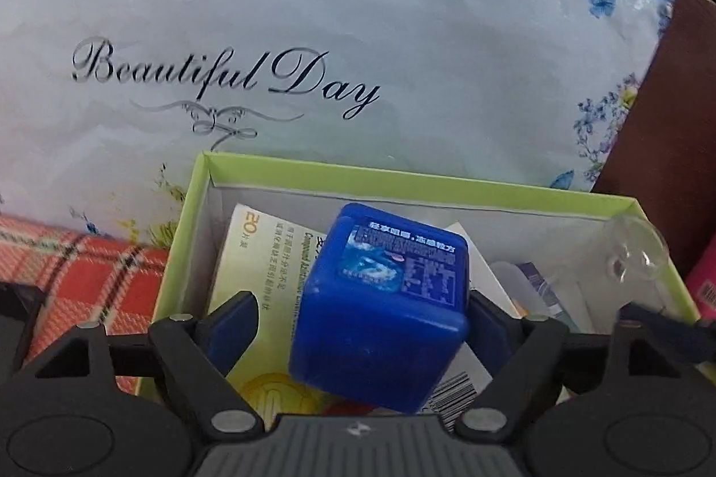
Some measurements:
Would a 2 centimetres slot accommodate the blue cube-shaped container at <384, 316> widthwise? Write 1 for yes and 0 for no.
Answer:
0
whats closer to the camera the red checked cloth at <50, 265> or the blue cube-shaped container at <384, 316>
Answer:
blue cube-shaped container
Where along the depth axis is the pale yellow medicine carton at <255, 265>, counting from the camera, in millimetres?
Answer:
182
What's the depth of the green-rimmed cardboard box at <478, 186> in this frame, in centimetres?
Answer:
23.1
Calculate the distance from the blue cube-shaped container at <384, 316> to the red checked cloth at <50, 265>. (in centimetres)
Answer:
24.5
